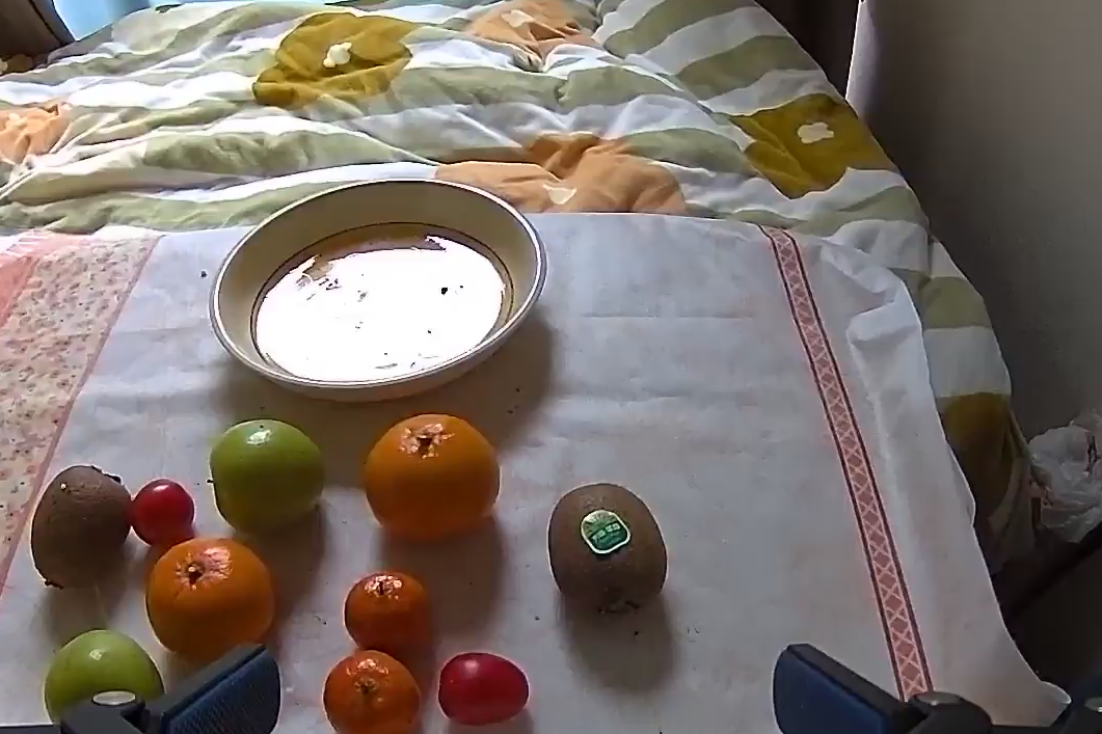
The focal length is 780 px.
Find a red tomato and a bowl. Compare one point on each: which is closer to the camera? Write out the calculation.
Red tomato: pixel (483, 689), depth: about 30.2 cm
Bowl: pixel (373, 291), depth: about 47.5 cm
Compare the depths: 30.2 < 47.5
Closer: red tomato
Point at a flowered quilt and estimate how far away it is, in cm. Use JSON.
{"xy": [662, 94], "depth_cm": 93.5}
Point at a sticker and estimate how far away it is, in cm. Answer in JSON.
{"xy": [603, 529], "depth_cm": 32.8}
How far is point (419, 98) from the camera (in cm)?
94.4
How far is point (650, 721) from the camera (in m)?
0.313
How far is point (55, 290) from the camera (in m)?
0.502
